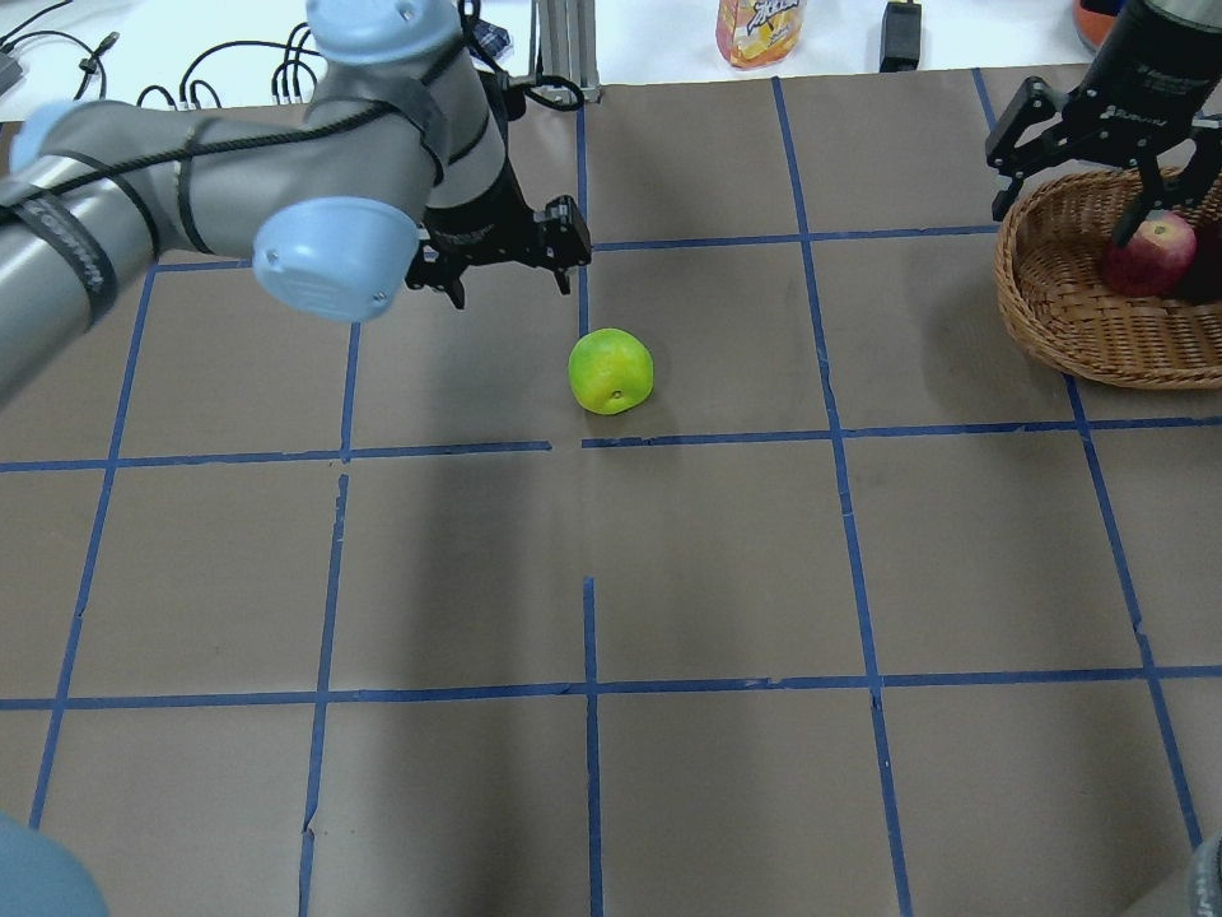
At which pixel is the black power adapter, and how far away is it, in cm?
(900, 19), 118.4 cm
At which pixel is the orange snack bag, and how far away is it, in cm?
(750, 33), 113.9 cm
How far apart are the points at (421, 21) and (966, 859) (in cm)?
72.3
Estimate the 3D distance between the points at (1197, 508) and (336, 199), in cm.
81.8
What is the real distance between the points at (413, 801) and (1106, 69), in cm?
74.5
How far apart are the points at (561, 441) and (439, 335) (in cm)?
18.2
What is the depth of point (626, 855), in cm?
72.3
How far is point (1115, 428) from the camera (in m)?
0.86
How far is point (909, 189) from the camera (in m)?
0.99
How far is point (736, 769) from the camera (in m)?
0.75
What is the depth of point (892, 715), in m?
0.77
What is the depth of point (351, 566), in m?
0.84
